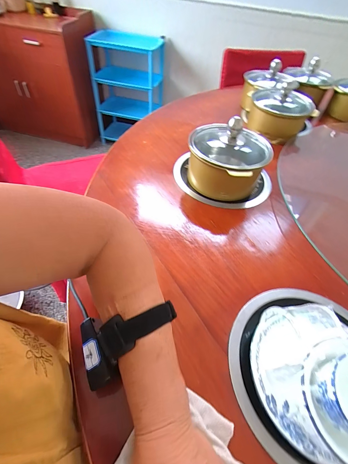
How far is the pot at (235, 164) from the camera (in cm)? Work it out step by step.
Endpoints: (188, 158), (272, 158)
Physical span ~ 17.1 cm
Span in pixels = 272 - 188 = 84 px
Focal length ~ 240 px
Distance = focal length * physical span / span in pixels = 240 * 17.1 / 84 = 48.9 cm
